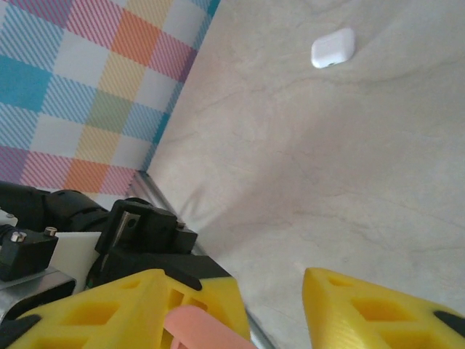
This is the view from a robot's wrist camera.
The shut white charging case at (333,49) has a width of 2.3 in.
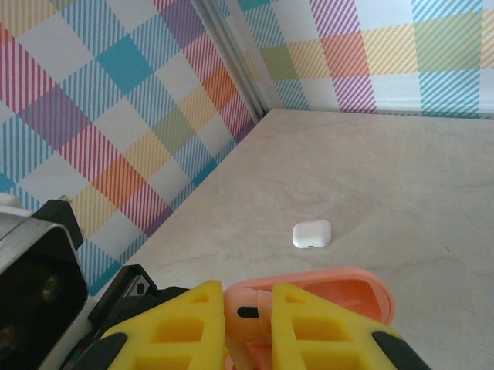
The small white case at (312,234) has a width of 1.6 in.
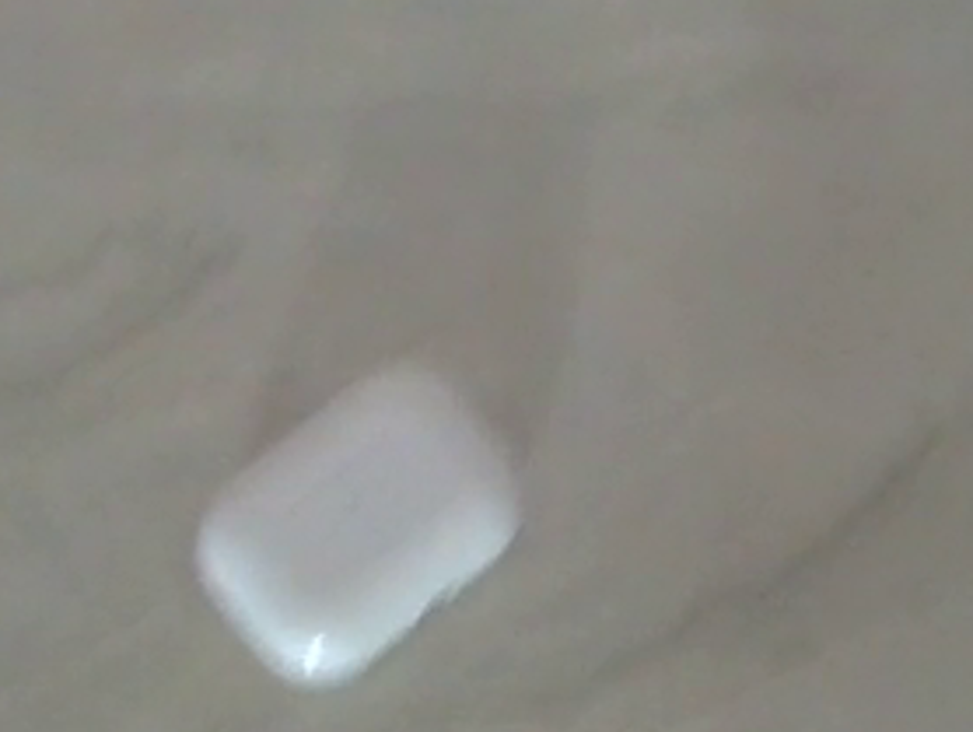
The white case at (358,520) has a width of 1.7 in.
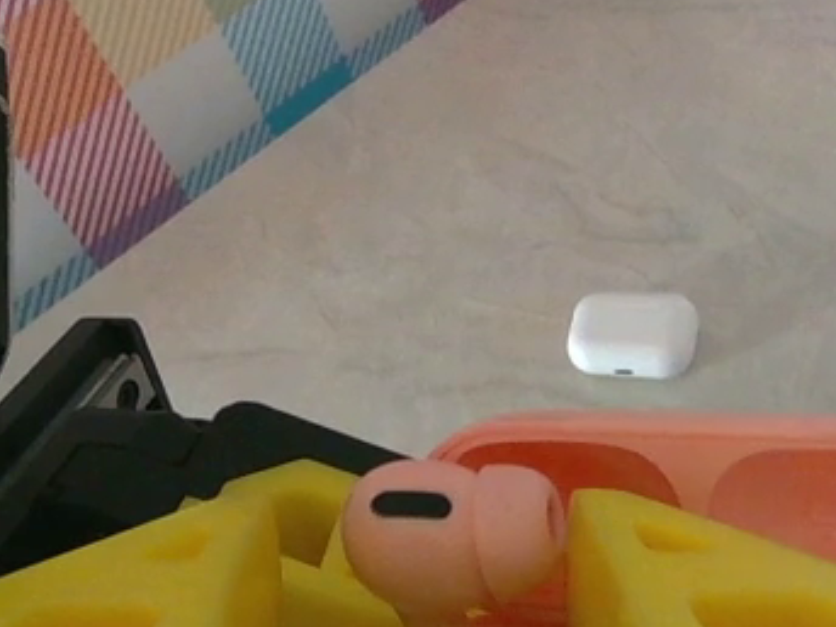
The closed white case at (635,334) has a width of 1.6 in.
